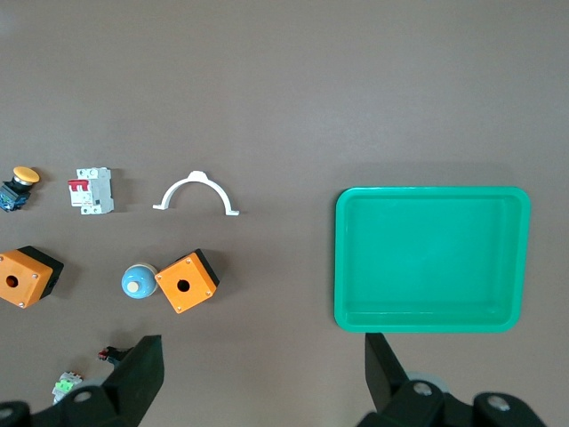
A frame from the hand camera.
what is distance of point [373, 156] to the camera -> 60.2 centimetres.
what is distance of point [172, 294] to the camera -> 58.4 centimetres.
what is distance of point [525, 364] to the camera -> 65.1 centimetres.
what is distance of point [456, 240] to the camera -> 61.9 centimetres.
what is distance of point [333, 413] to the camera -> 67.7 centimetres.
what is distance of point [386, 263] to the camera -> 63.0 centimetres.
